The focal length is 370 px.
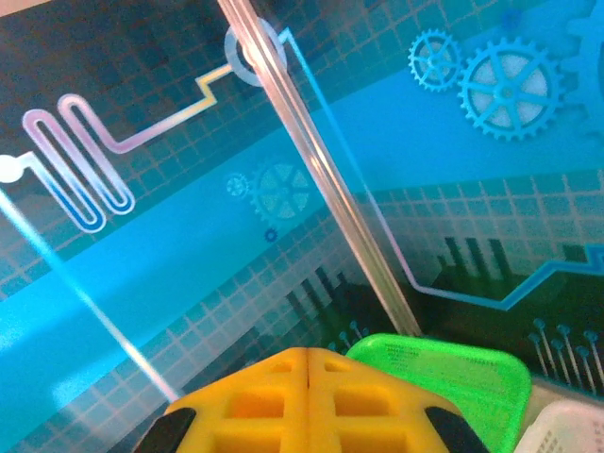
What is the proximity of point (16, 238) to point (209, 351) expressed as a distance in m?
0.365

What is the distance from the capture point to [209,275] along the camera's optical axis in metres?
0.693

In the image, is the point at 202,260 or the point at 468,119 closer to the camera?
the point at 468,119

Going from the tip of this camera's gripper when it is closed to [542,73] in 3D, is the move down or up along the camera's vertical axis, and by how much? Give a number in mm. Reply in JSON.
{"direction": "up", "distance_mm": 207}

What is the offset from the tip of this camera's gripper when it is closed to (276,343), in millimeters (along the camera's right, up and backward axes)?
(-58, -202, -674)

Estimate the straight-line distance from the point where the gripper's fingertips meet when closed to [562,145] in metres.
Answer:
0.471

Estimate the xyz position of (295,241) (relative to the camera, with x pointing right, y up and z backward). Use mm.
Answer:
(-16, -23, -783)

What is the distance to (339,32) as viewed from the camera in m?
0.576

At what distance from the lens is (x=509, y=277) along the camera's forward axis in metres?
0.605

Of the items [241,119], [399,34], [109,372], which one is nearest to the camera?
[399,34]

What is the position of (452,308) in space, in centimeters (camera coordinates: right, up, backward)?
(31.3, -16.3, -77.2)

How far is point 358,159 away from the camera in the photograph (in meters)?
0.719

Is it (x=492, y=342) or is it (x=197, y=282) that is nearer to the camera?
(x=197, y=282)

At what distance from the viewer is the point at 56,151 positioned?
566 millimetres

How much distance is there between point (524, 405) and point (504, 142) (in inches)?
15.04

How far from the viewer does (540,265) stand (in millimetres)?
546

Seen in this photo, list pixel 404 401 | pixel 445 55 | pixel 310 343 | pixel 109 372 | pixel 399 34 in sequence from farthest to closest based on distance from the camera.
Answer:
1. pixel 310 343
2. pixel 109 372
3. pixel 399 34
4. pixel 445 55
5. pixel 404 401

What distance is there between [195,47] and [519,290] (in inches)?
27.61

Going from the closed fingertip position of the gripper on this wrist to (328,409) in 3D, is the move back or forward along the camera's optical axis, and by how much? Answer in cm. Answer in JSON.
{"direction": "back", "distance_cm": 2.9}

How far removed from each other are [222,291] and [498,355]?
50.7cm

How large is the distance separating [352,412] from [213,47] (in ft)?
2.411

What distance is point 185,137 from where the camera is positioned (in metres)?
0.663

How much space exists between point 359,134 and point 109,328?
55.0 cm

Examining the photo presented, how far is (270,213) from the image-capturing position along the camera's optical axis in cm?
75.1

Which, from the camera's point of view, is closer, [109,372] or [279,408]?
[279,408]

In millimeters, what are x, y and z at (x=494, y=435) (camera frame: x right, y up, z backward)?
(319, -342, -608)

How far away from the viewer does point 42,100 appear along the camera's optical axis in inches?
21.84
